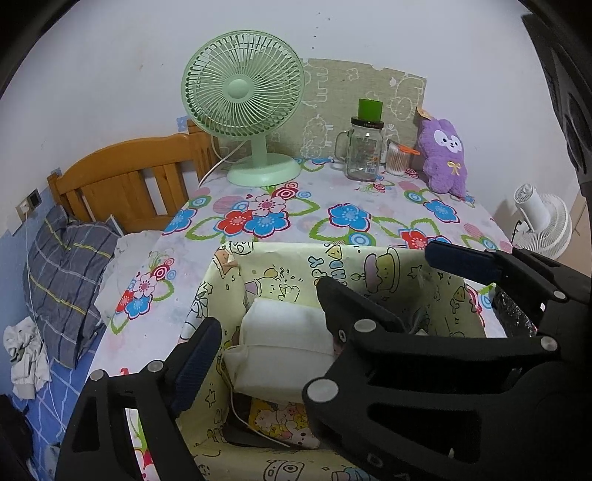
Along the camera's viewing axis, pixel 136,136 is 0.510 meters out.
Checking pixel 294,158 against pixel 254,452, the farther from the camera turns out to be pixel 294,158.
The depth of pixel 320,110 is 0.498 meters.
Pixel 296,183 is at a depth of 0.468 meters.
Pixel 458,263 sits 0.115 meters from the camera.
